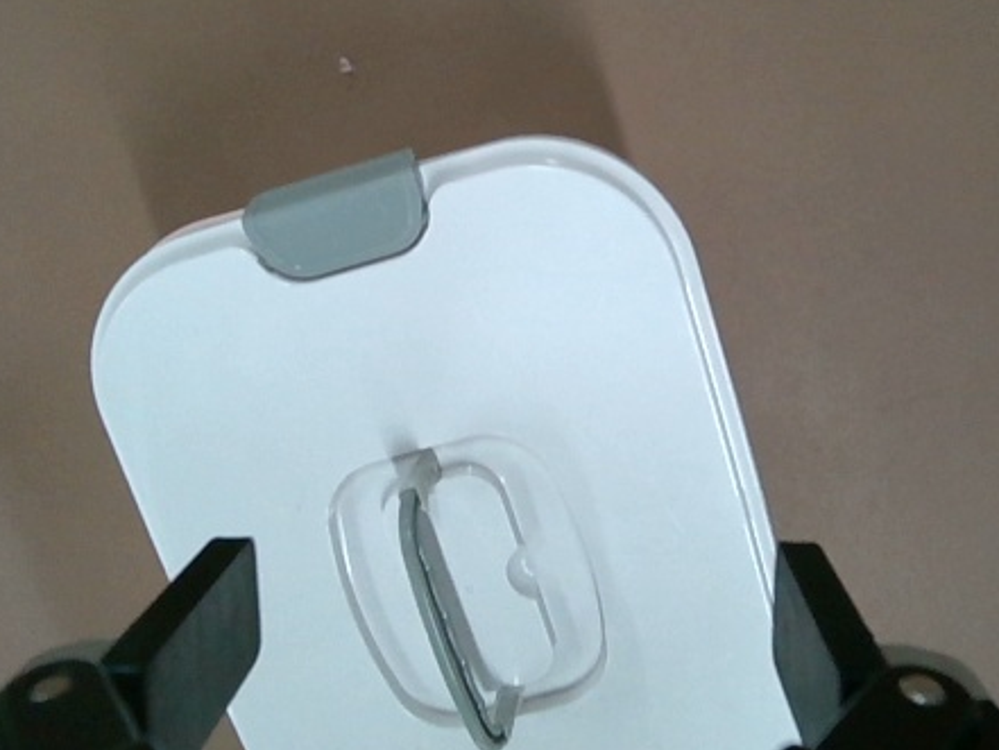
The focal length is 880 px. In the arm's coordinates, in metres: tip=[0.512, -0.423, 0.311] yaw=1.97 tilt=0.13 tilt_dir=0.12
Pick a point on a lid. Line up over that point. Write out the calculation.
Lid: pixel (436, 377)
Where the gripper would land: (558, 333)
Offset right in the image ≈ -0.046 m
Offset up in the image ≈ -0.016 m
Image right, in the arm's axes = (cos(yaw), sin(yaw)) = (cos(1.97), sin(1.97)) = (-0.389, 0.921)
Image up, in the arm's axes = (-sin(yaw), cos(yaw)) = (-0.921, -0.389)
Move = offset right × image right + offset up × image up = -0.046 × (-0.389, 0.921) + (-0.016) × (-0.921, -0.389) = (0.033, -0.036) m
New position = tip + move = (0.512, -0.423) + (0.033, -0.036) = (0.545, -0.459) m
Distance to move = √(0.033² + (-0.036)²) = 0.049 m
Already lined up (within 0.02 m)? 0.049 ≥ 0.02, so no
